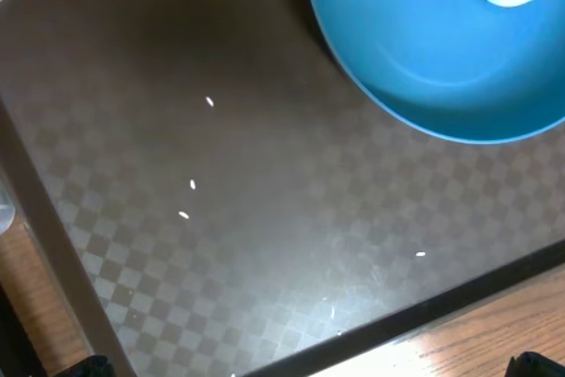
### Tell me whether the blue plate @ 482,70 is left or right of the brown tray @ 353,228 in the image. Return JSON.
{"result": "right"}

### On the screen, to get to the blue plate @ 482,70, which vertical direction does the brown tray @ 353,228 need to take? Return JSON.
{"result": "up"}

